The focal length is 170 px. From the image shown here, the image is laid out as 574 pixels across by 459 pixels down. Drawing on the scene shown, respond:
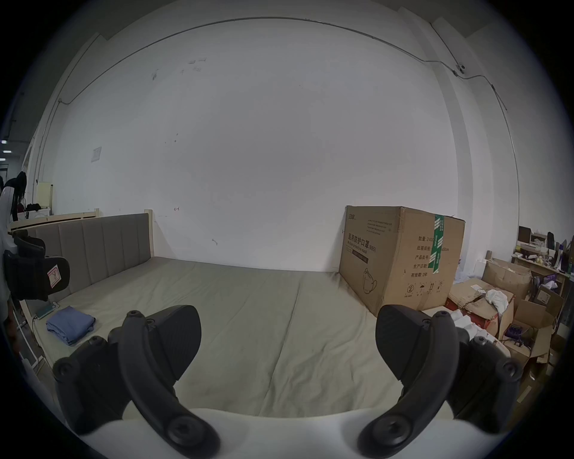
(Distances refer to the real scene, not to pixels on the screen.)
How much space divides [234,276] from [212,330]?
1.642 feet

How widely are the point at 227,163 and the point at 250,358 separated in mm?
1136

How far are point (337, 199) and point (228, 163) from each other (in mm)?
812

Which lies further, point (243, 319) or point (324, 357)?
point (243, 319)

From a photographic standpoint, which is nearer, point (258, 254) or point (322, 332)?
point (322, 332)

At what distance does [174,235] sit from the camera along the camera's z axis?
44.49 inches

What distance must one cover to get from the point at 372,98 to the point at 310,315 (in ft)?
5.380

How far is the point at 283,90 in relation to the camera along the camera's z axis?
1029 millimetres

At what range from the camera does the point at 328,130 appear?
3.550 feet

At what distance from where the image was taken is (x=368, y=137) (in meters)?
1.085

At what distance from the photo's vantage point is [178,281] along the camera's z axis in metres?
0.784

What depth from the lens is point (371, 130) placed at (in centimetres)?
107.6

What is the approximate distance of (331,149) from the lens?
1.103 m

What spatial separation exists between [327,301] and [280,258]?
1.650 feet

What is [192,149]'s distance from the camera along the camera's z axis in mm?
1057

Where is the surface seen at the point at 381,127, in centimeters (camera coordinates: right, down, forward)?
(76.2, -82.2, 106.8)

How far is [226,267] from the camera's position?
1106 mm

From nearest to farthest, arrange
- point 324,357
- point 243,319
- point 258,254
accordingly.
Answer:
point 324,357, point 243,319, point 258,254

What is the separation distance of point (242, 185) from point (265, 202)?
0.204 metres

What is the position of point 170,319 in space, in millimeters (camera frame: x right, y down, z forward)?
(-56, 43, 61)

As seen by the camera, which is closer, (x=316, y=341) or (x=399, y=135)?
(x=316, y=341)

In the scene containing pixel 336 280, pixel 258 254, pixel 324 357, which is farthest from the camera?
pixel 258 254

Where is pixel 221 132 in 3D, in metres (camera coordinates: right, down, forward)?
(-0.482, -0.710, 1.054)
